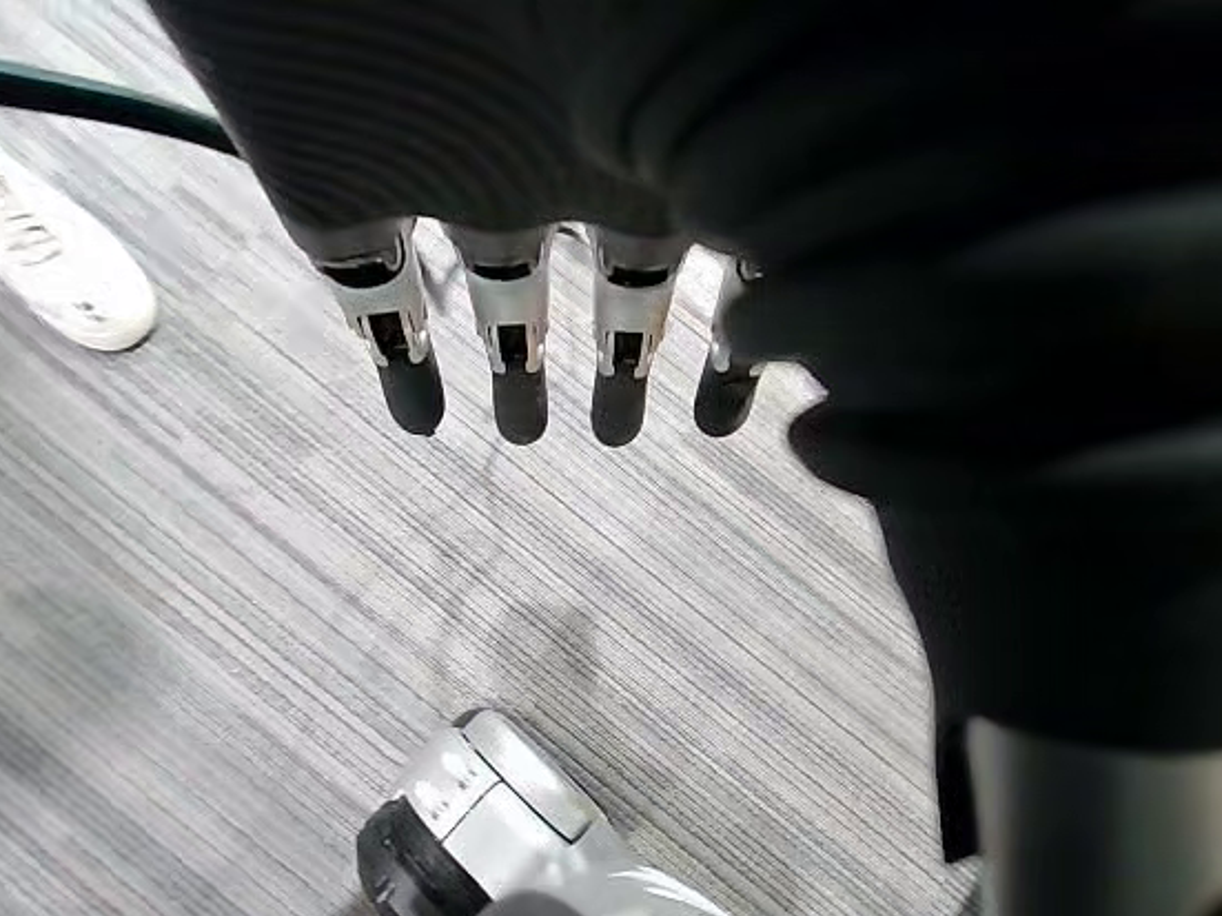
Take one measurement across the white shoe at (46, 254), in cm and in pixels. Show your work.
True span ≈ 9.4 cm
Opposite edges: (14, 289), (85, 212)
Span in pixels = √((85 − 14)² + (289 − 212)²) = 105 px
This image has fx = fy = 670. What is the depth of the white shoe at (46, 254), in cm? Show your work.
Distance from the camera = focal length × true span / span in pixels = 670 × 9.4 / 105 = 60.0 cm
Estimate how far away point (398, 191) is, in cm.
7.8
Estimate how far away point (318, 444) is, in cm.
61.8
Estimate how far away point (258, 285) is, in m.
0.635
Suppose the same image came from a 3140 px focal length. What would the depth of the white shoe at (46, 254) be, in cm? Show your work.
Distance from the camera = focal length × true span / span in pixels = 3140 × 9.4 / 105 = 281.1 cm
